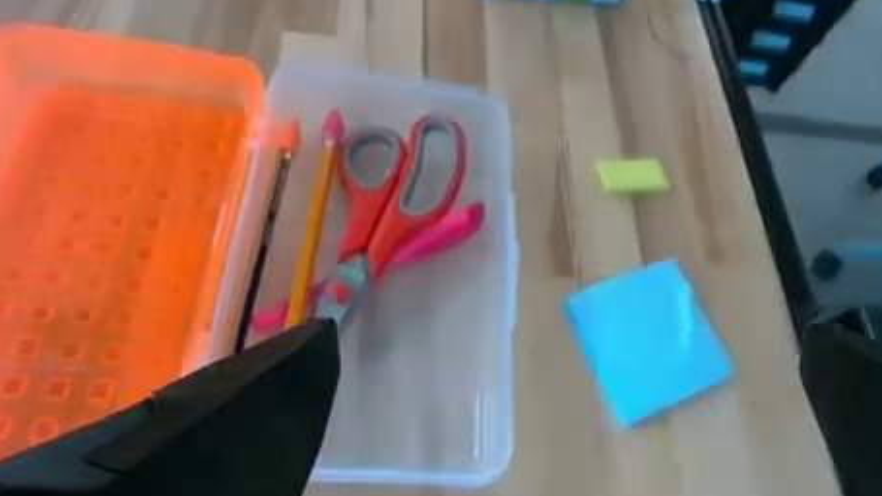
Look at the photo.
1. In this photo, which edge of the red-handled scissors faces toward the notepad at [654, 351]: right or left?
right
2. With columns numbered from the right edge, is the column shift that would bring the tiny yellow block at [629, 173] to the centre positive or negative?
positive
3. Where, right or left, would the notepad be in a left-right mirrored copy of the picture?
left
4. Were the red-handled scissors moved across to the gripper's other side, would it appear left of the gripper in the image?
no
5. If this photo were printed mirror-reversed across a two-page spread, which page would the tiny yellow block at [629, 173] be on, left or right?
left
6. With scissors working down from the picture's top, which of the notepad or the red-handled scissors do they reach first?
the red-handled scissors
